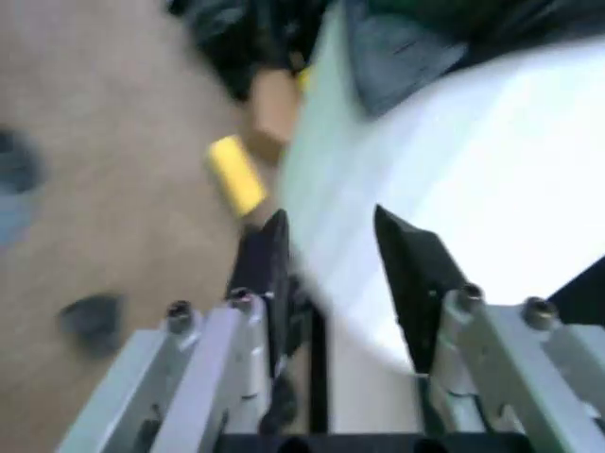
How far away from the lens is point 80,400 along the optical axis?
32.2cm

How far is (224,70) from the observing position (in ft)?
2.09

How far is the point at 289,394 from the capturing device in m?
0.47
